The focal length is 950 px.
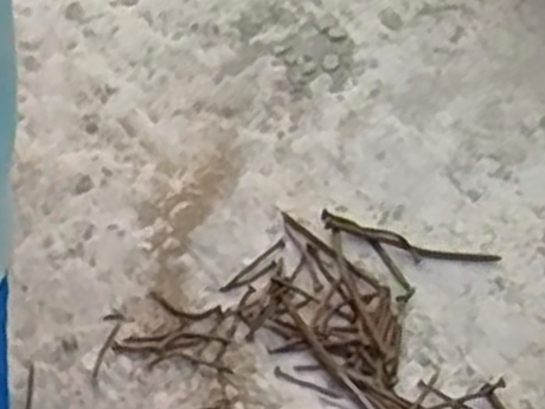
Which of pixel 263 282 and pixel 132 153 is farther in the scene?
pixel 132 153

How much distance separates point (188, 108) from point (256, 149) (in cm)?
5.3

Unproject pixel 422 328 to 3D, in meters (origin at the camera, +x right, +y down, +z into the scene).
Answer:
(0.080, 0.067, 0.511)

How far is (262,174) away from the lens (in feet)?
1.87

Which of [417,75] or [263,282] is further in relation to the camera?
[417,75]

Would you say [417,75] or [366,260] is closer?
[366,260]

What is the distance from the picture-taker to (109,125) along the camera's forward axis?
59.1 centimetres

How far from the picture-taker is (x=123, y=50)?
0.63 m

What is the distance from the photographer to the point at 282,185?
56.5 centimetres

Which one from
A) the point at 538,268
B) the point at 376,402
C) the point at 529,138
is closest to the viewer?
the point at 376,402

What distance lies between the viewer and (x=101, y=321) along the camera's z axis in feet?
1.69

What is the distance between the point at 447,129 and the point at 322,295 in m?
0.14

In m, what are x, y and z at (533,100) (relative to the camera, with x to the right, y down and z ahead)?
(0.164, -0.066, 0.600)

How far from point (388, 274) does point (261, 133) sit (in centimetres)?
12.7

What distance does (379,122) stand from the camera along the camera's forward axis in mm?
588

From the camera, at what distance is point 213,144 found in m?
0.58

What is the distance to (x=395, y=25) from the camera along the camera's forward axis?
0.64 m

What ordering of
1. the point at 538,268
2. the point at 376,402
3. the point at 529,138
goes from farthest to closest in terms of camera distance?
1. the point at 529,138
2. the point at 538,268
3. the point at 376,402

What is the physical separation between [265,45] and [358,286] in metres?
0.20

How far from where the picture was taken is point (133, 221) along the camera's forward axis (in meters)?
0.55

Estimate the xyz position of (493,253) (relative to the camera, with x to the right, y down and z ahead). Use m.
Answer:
(0.124, 0.027, 0.538)

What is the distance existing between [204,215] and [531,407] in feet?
0.68

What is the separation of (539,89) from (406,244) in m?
0.15
